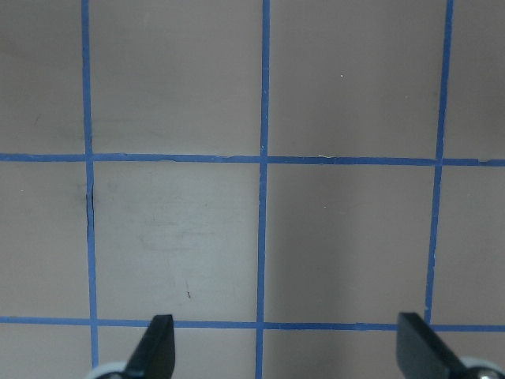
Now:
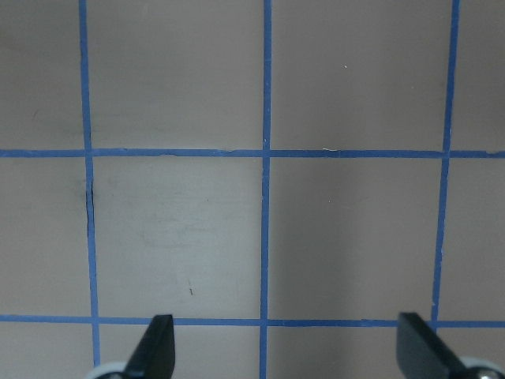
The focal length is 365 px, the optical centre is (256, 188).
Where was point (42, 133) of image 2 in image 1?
[43, 137]
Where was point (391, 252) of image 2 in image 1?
[385, 257]
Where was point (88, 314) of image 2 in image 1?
[87, 316]
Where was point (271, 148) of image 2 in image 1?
[269, 154]
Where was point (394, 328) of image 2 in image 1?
[388, 331]
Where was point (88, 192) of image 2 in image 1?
[89, 196]
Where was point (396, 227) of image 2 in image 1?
[390, 232]
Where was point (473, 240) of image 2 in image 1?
[465, 246]
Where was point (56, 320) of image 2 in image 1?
[55, 322]
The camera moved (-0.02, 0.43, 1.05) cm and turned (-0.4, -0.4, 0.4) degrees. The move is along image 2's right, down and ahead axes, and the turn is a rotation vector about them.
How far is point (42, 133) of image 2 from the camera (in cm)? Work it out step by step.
Match in image 1: (43, 137)
Lens distortion: small
With the camera's turn undone = (43, 137) rotated by (0.4, 0.4, -0.4) degrees = (46, 136)
Disparity in x = 46 - 42 = 4 px, too small to triangulate
Depth ≈ 49.1 cm
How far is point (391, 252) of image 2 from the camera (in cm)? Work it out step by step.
Match in image 1: (385, 257)
Lens distortion: small
With the camera's turn undone = (385, 257) rotated by (0.4, 0.4, -0.4) degrees = (388, 254)
Disparity in x = 388 - 391 = -3 px, too small to triangulate
Depth ≈ 50.4 cm
